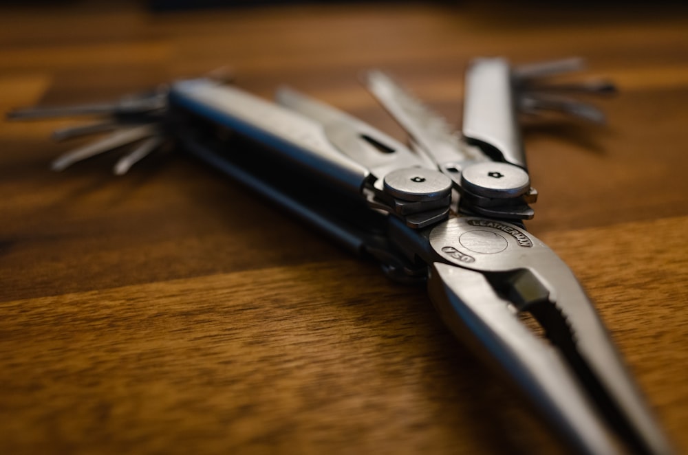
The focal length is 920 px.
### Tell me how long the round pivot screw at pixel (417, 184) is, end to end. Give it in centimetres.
1.2 cm.

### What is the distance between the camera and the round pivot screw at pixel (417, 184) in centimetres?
16.1 cm.

